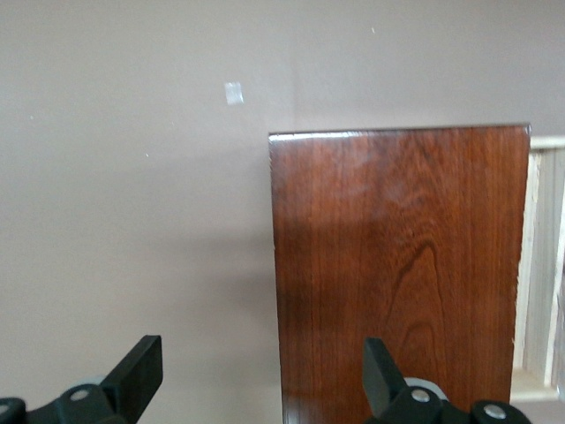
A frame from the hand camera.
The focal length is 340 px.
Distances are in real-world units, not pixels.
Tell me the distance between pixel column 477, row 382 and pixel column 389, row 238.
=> Approx. 19.5 cm.
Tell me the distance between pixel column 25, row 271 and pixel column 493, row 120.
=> Approx. 79.9 cm.
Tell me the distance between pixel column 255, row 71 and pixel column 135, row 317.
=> Approx. 45.1 cm.
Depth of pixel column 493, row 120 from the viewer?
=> Approx. 53.1 cm.
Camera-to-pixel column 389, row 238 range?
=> Approx. 34.6 cm.
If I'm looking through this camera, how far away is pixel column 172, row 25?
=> Approx. 50.5 cm.
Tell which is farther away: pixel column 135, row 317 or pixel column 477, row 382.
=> Pixel column 135, row 317.
